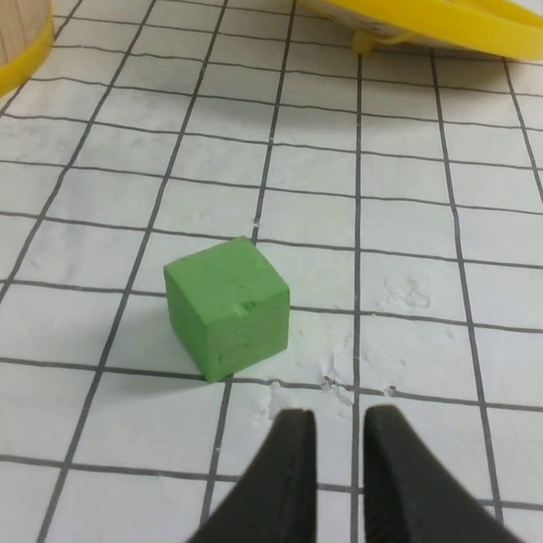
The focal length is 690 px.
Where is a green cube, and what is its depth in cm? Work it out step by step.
Pixel: (225, 284)
Edges: (203, 250), (255, 361)
Span in the image = √((255 - 203)² + (361 - 250)²) = 123 px
Actual span ≈ 4.6 cm
Depth = focal length · actual span / span in the image = 690 · 4.6 / 123 = 25.8 cm
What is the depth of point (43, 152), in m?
0.353
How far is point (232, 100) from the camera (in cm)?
40.2
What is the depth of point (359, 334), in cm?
28.0
